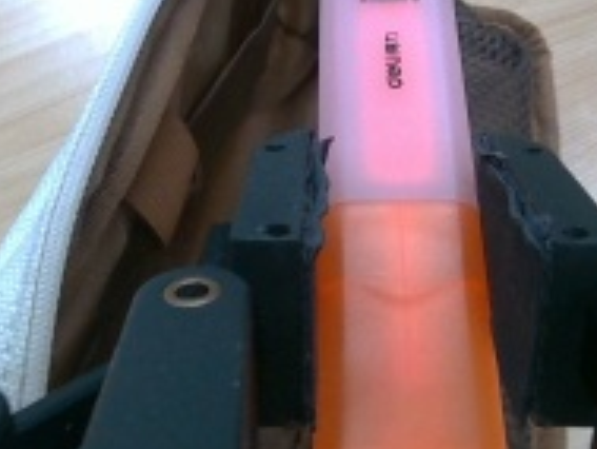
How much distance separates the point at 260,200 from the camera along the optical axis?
0.292 ft

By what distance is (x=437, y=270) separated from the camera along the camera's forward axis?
0.322ft

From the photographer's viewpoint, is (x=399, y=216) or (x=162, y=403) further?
(x=399, y=216)

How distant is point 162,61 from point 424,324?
0.245 feet

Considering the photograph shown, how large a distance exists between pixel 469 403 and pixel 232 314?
3.6cm

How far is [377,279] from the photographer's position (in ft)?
0.32

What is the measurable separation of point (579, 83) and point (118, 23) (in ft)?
0.67

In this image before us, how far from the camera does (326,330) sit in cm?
9.5

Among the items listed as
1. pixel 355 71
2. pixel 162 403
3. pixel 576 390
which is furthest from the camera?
pixel 355 71

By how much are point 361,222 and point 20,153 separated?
205 millimetres

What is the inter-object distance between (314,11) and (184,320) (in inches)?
8.50

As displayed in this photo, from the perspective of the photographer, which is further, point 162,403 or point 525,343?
point 525,343

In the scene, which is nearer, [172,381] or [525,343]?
[172,381]

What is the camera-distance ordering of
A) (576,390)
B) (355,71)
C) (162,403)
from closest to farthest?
(162,403) → (576,390) → (355,71)

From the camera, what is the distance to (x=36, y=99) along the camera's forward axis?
28.7 centimetres

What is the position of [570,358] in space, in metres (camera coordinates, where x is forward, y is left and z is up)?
(0.083, -0.034, -0.017)

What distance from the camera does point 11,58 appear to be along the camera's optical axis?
30.3 cm

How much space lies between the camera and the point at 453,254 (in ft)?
0.33

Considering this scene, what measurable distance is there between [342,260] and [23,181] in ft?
0.64

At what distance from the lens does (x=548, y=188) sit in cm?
9.0

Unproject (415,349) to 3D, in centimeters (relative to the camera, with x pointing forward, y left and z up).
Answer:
(9.3, -1.6, -1.7)

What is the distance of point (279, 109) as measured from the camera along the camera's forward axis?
266mm

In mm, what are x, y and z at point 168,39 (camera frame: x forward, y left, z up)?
(137, 25, 37)
